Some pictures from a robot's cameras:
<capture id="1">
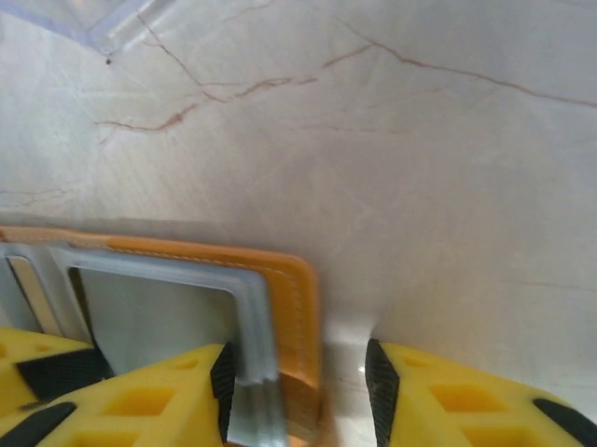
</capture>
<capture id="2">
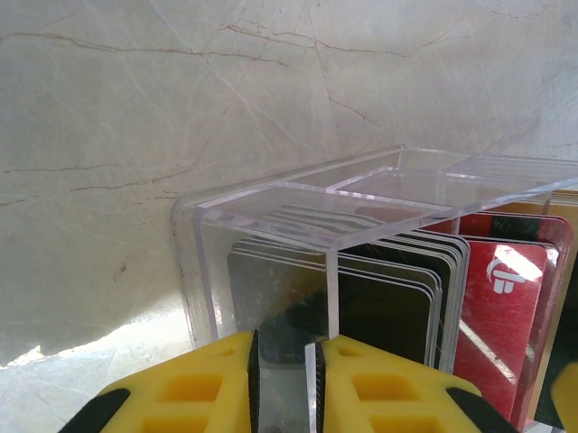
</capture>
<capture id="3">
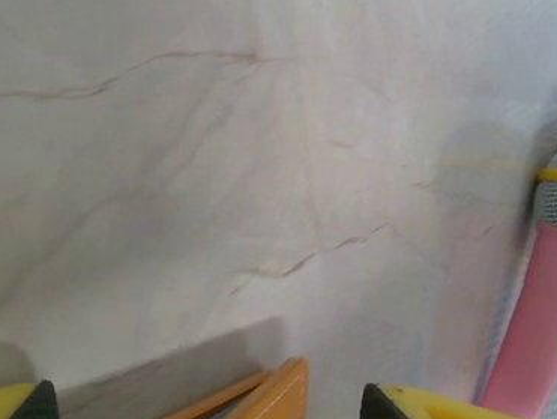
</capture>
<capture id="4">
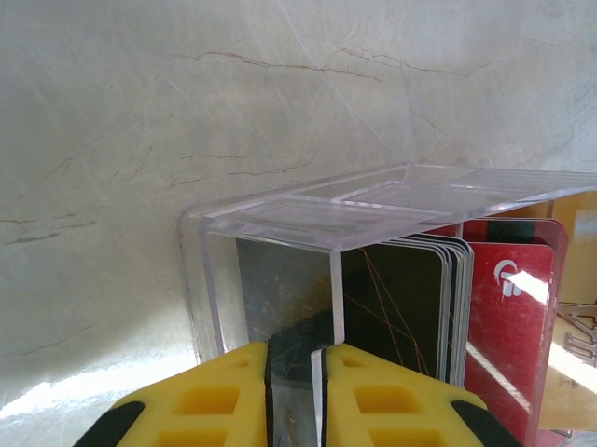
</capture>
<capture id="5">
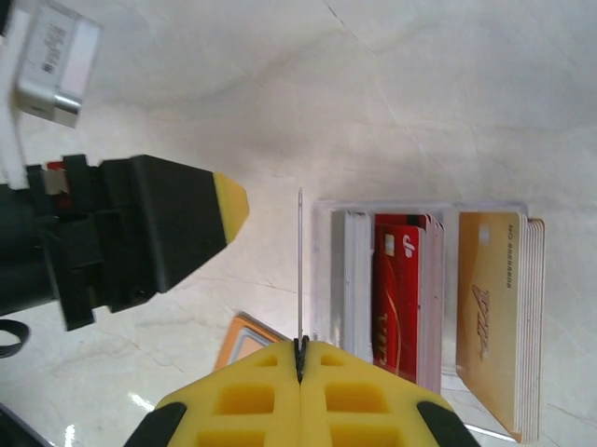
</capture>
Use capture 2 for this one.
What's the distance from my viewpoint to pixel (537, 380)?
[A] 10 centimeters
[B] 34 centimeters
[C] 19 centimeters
A
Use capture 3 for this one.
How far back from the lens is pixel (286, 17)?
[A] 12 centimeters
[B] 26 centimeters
A
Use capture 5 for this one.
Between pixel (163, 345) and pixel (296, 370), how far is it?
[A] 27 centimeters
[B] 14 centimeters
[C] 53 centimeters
A
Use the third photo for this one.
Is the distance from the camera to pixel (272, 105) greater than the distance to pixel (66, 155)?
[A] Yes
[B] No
A
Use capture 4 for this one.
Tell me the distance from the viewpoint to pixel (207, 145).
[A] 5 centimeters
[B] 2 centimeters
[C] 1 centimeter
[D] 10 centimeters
D
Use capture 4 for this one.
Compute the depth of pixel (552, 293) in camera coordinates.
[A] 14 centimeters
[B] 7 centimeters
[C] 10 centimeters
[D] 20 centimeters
C
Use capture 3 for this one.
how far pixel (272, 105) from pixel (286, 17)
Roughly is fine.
2 centimeters
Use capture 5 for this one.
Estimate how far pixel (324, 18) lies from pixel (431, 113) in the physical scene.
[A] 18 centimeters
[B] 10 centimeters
B
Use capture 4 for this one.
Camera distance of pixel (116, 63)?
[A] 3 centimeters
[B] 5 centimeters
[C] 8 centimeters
C
